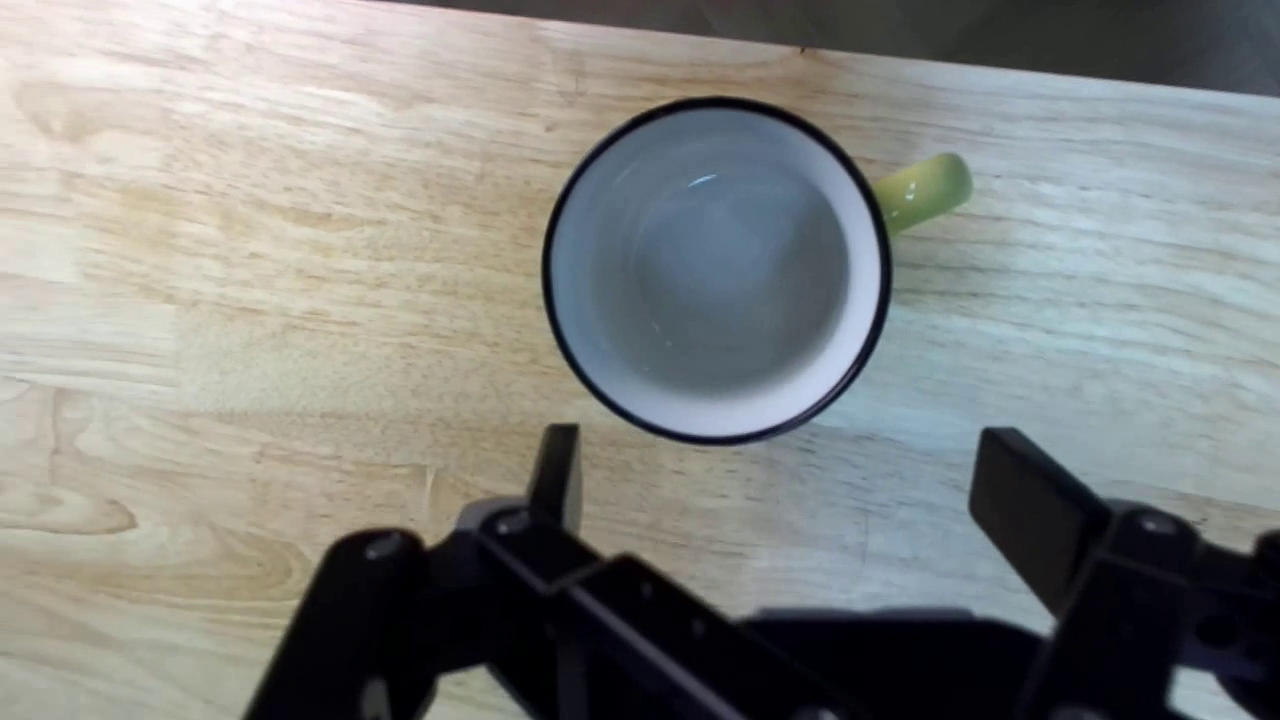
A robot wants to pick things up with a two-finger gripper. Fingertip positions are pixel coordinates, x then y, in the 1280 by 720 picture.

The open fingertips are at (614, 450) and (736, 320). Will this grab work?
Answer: Yes

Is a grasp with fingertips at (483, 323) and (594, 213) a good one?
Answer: No

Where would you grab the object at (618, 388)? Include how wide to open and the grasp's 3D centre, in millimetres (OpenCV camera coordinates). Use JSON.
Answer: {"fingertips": [[536, 288], [777, 79]], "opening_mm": 90, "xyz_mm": [2, -50, 209]}

